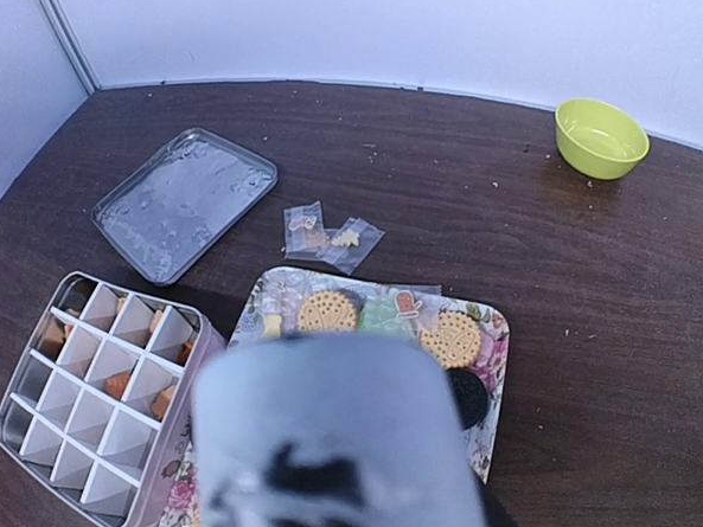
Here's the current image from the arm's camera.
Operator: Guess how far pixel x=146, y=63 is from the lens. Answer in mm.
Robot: Around 623 millimeters.
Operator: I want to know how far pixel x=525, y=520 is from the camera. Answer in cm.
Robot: Around 22.4 centimeters.
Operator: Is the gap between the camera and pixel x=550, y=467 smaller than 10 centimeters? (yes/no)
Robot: No.
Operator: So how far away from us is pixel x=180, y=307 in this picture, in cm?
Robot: Around 29.2 centimeters.
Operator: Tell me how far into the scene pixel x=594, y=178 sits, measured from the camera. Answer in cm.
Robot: Around 38.8 centimeters.
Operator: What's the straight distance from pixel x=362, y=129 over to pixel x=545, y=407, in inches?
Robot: Around 14.3 inches.
